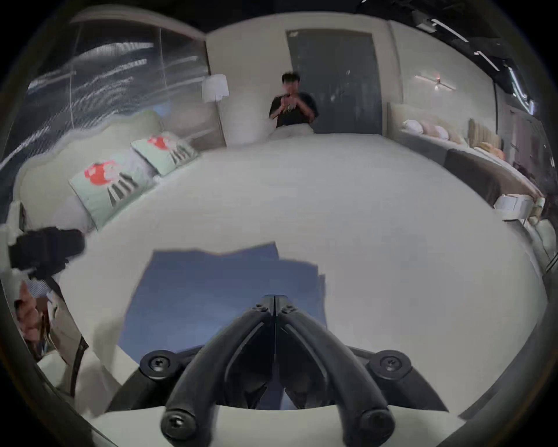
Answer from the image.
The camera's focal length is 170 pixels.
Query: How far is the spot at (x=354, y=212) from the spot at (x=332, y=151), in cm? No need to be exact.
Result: 48 cm
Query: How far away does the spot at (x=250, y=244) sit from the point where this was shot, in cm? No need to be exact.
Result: 25 cm
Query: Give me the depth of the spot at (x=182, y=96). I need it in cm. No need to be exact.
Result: 140 cm
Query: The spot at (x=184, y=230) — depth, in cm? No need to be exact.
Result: 31 cm
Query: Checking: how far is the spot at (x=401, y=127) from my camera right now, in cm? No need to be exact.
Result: 187 cm
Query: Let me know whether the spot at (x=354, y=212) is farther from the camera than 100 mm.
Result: Yes
